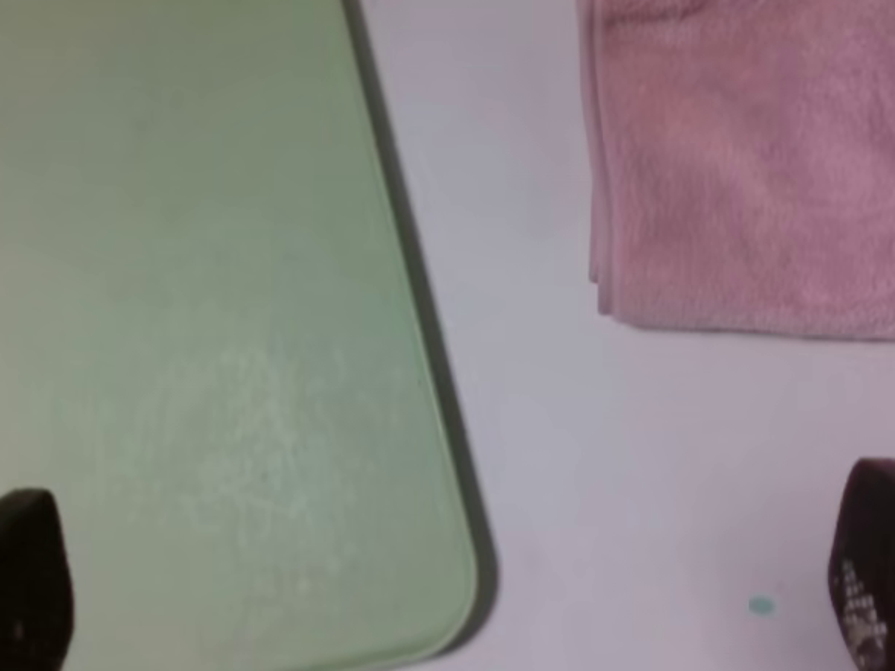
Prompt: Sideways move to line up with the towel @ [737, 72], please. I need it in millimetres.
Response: right: 120

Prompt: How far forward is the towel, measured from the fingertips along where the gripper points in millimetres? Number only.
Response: 260

